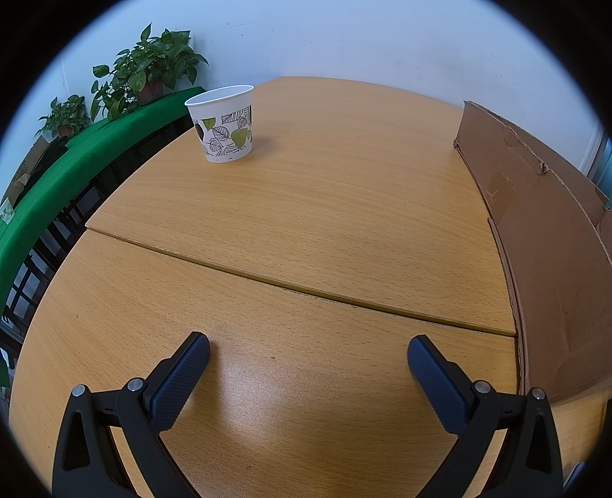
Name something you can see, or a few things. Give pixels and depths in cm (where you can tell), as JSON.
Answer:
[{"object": "brown cardboard box", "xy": [554, 276]}, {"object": "wooden counter", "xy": [306, 215], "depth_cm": 16.6}]

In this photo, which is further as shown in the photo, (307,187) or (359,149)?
(359,149)

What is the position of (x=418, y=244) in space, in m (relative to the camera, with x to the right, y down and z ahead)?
(0.077, -0.015, 0.151)

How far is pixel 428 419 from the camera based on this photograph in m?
0.09

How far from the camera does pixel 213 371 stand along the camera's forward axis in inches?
4.09

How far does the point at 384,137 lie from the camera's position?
258mm

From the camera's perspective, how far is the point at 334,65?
55.2cm

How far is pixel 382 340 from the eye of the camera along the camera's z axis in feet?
0.37

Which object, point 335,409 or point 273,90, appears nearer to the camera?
point 335,409

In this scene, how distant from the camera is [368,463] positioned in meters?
0.08

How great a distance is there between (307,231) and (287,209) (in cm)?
2.7

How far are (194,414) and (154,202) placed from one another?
184 millimetres

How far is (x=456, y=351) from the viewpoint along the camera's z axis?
106 mm

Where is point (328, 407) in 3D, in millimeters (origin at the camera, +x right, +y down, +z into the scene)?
(10, 65, 95)

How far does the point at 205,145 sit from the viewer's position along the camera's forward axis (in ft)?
0.65

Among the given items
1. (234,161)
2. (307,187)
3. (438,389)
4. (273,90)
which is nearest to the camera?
(438,389)

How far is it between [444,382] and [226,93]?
0.29 metres

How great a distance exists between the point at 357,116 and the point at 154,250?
331mm
